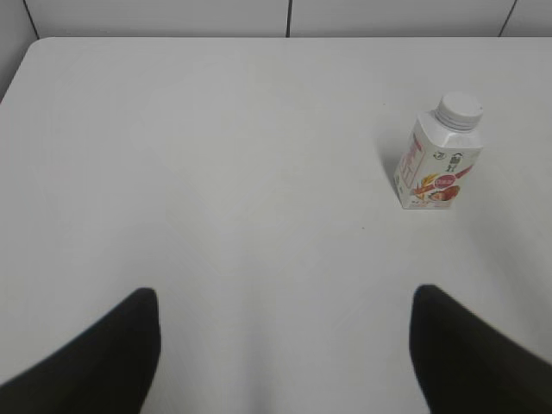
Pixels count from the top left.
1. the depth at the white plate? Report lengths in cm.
No white plate in this image.
2. Would you say the point at (100, 296) is behind the point at (240, 47), depth-wise, from the camera's view? Return a boolean.
False
3. depth from camera for the point at (493, 113)
Report lengths in cm.
52.7
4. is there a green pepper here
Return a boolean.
False
5. The point at (314, 80) or the cap, farther from camera?
point at (314, 80)
6. What's the distance from my viewpoint to the upright yili changqing bottle? Report lengths in cm.
36.3
